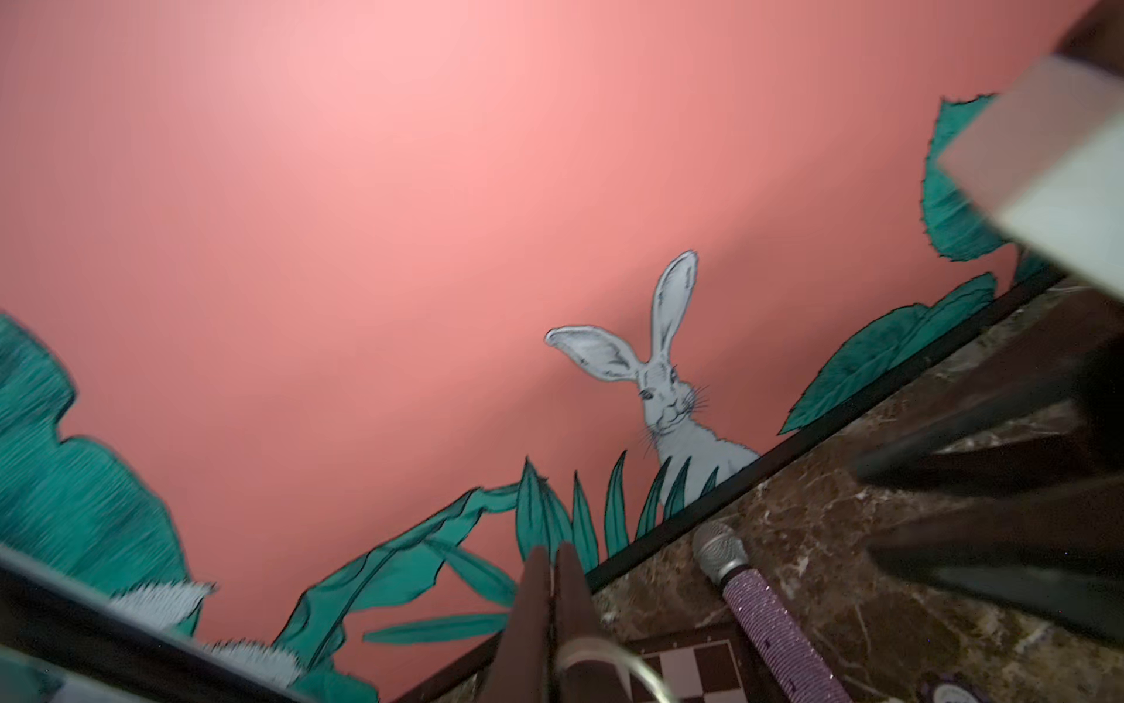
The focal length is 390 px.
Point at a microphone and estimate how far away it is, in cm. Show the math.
Position in the image: (798, 667)
Endpoints: (747, 634), (784, 608)
Size in the image = sqrt((784 - 747)**2 + (634 - 608)**2) = 45 px
Actual size ~ 4.0 cm
Depth = focal length * actual size / size in the image = 390 * 4.0 / 45 = 34.7 cm
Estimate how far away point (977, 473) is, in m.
0.129
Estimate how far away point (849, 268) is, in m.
0.444
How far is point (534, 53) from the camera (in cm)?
28.8
